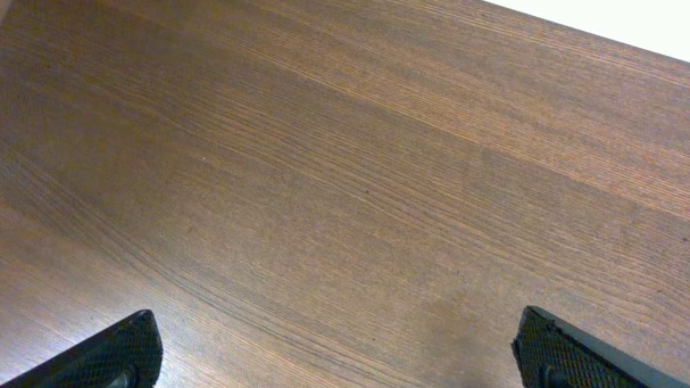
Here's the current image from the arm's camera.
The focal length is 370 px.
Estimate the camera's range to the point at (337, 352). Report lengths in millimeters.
371
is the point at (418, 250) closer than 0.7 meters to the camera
Yes
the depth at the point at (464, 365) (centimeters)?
35.4
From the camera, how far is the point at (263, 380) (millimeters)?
377
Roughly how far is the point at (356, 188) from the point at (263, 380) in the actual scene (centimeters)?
22.2
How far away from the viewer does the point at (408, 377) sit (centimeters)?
35.9
